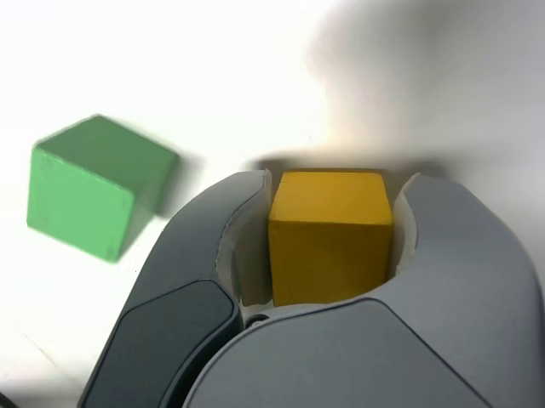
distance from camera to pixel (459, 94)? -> Pixel (459, 94) is at a depth of 0.123 m.
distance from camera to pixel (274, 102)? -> Pixel (274, 102) is at a depth of 0.135 m.
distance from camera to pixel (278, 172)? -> Pixel (278, 172) is at a depth of 0.151 m.
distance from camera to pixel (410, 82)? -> Pixel (410, 82) is at a depth of 0.124 m.
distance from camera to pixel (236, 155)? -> Pixel (236, 155) is at a depth of 0.150 m.
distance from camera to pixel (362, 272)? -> Pixel (362, 272) is at a depth of 0.112 m.
